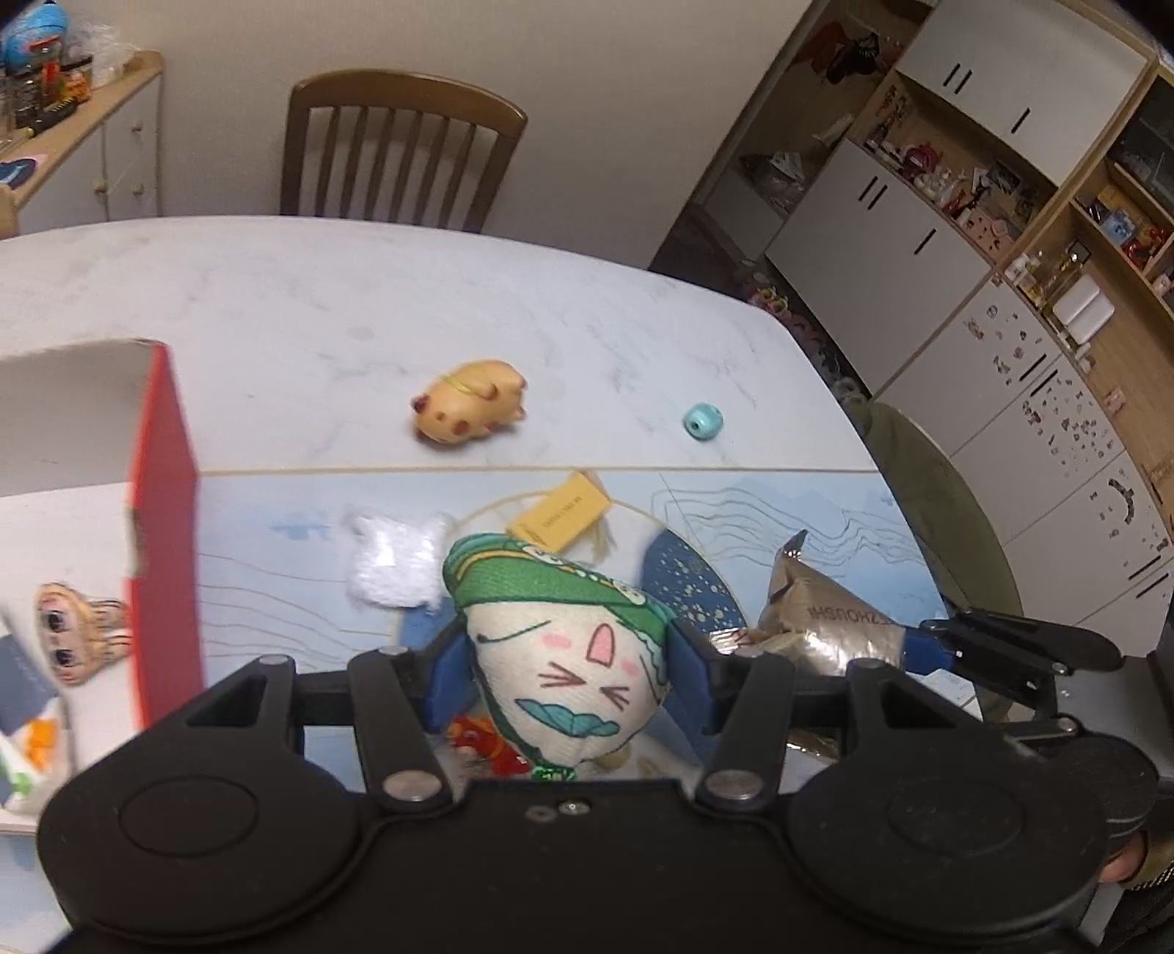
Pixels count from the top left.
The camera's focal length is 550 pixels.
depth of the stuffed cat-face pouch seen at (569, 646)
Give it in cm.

Around 13 cm

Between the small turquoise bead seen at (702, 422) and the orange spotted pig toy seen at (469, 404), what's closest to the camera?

The orange spotted pig toy

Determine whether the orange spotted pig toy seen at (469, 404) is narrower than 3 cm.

No

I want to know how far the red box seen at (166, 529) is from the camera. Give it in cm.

Around 19 cm

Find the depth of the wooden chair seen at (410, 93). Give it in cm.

Around 74 cm

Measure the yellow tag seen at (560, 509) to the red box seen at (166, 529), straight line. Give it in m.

Around 0.22 m

